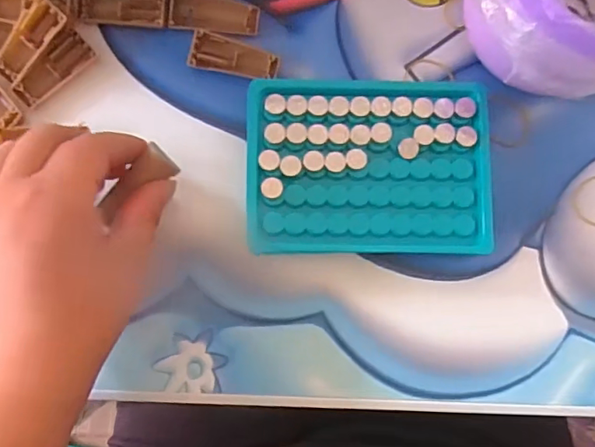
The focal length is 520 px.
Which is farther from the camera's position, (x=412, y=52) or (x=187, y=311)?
(x=412, y=52)

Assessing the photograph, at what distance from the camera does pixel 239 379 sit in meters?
0.285

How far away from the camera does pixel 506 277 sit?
0.305 meters

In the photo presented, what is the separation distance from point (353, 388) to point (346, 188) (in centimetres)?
11.1

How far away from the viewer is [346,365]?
0.951 feet

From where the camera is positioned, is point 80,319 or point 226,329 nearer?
point 80,319

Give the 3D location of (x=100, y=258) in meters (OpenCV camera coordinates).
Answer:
(-0.085, 0.015, 0.225)

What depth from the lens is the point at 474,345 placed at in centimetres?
30.1

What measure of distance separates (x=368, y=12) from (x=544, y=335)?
21.4cm

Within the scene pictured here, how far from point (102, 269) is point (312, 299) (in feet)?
0.387

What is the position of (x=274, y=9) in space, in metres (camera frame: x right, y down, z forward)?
(-0.014, -0.126, 0.315)

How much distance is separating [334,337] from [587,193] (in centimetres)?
17.2

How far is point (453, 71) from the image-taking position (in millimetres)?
316

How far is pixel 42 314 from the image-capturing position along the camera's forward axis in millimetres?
208

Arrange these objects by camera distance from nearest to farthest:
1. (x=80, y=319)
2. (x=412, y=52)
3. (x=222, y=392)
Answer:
(x=80, y=319) → (x=222, y=392) → (x=412, y=52)

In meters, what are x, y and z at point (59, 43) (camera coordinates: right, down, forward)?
(-0.130, -0.097, 0.287)

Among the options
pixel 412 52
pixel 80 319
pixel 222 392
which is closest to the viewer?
pixel 80 319

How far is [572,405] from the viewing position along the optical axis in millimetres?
295

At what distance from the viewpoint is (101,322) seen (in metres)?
0.227

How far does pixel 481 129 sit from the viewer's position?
293 millimetres

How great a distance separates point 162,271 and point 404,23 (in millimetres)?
202

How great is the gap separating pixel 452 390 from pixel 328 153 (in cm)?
15.1

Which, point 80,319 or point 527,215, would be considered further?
point 527,215
